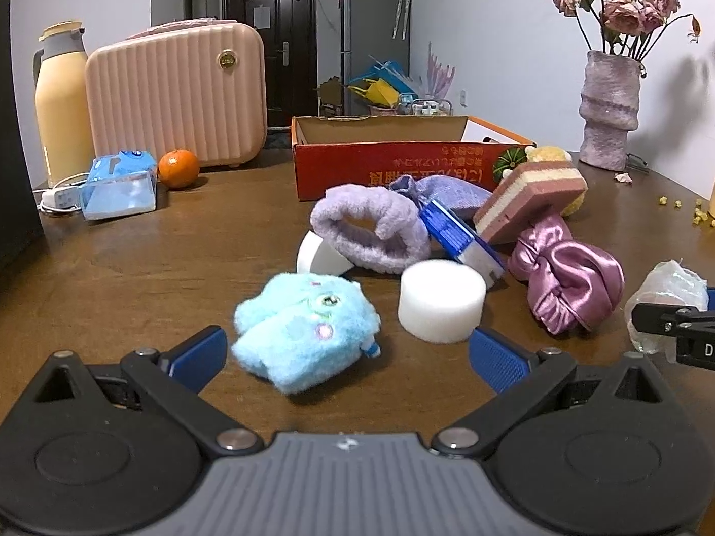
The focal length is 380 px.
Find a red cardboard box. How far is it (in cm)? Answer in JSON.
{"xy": [335, 149], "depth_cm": 43.8}
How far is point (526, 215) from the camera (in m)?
0.303
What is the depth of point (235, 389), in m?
0.205
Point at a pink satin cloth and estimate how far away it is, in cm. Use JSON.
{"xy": [574, 280], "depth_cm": 23.5}
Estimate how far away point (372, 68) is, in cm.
277.9
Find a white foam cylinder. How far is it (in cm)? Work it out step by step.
Position in the image: (442, 296)
Opposite edges: (400, 297), (483, 305)
Size in pixels = √((483 − 400)² + (305 − 297)²) = 83 px
Physical size ≈ 5.6 cm
Depth = focal length × physical size ÷ size in pixels = 380 × 5.6 ÷ 83 = 25.6 cm
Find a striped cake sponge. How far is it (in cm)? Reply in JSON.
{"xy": [538, 188], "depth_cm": 27.6}
